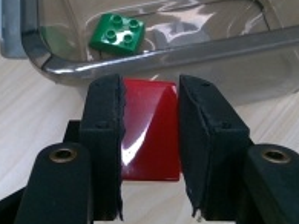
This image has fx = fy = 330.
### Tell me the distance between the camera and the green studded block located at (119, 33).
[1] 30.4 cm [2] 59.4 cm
1

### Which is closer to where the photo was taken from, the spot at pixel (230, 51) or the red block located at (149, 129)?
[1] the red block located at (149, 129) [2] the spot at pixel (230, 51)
1

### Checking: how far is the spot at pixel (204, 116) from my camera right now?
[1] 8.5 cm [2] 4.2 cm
1

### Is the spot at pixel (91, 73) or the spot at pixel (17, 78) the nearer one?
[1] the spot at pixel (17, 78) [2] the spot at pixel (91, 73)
2

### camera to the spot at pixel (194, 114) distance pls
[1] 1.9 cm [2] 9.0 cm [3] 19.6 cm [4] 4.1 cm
2

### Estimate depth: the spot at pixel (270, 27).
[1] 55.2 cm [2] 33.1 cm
2

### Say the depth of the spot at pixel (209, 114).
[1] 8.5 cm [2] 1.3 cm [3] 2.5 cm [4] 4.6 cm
1

